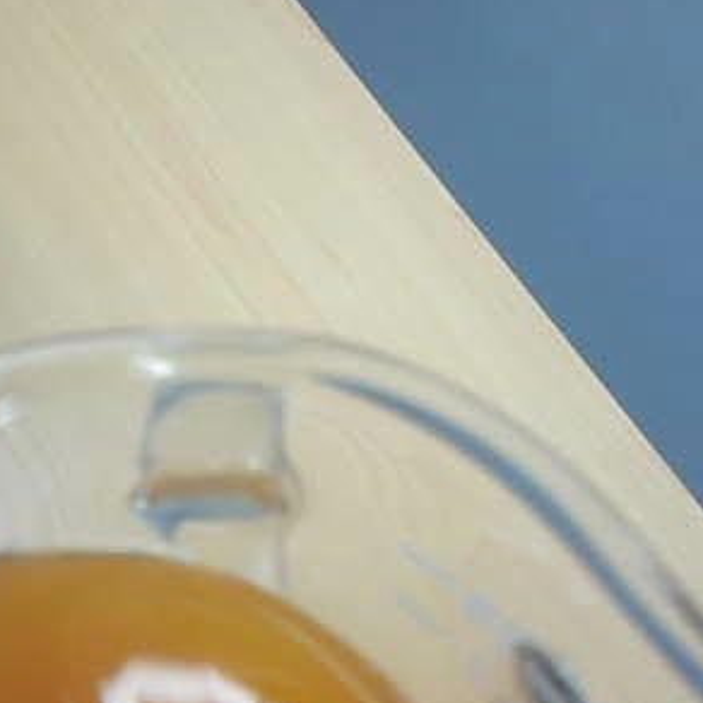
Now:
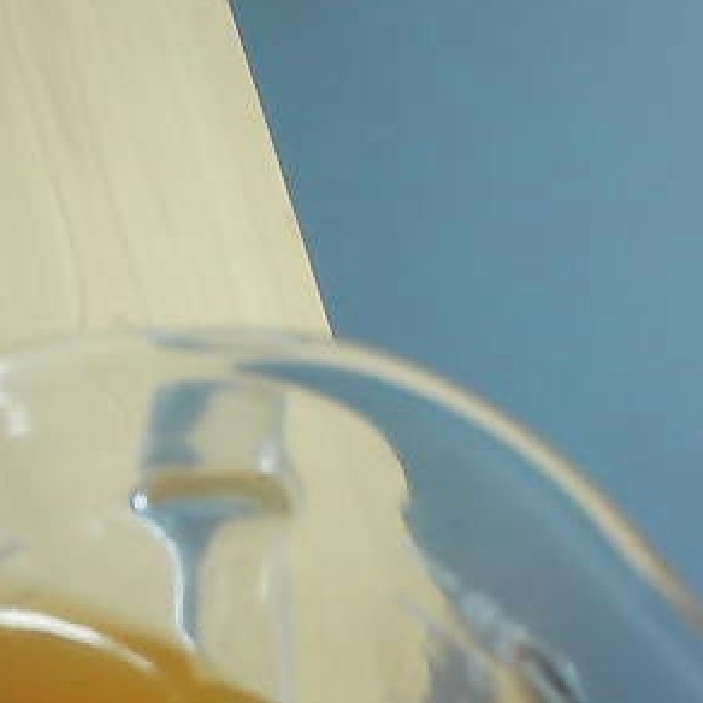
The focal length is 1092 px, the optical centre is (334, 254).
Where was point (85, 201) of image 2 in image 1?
[255, 275]
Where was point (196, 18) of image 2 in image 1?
[302, 68]
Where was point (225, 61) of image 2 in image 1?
[344, 95]
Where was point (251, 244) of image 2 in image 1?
[430, 254]
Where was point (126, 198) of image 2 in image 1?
[293, 258]
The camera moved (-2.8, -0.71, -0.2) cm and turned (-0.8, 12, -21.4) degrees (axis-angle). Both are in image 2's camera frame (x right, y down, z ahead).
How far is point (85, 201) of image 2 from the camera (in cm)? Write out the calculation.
Same point in image 1: (255, 275)
Lens distortion: small
Corrected for the turn = (255, 275) rotated by (0.8, -12, 21.4) degrees = (24, 186)
Parallax in x = 24 - 85 = -61 px
Pixels from centre = 24 - 334 = -310 px
Depth = (focal length * move right - pixels from centre * move ahead) / parallax = (1092 * (-2.8) - (-310) * (-0.2)) / (-61) = (-3057.6 - 62) / (-61) = -3119.6 / (-61) = 51.1 cm
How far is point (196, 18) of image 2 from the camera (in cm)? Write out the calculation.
Same point in image 1: (302, 68)
Lens distortion: small
Corrected for the turn = (302, 68) rotated by (0.8, -12, 21.4) degrees = (149, 7)
Parallax in x = 149 - 196 = -47 px
Pixels from centre = 149 - 334 = -185 px
Depth = (focal length * move right - pixels from centre * move ahead) / parallax = (1092 * (-2.8) - (-185) * (-0.2)) / (-47) = (-3057.6 - 37) / (-47) = -3094.6 / (-47) = 65.8 cm
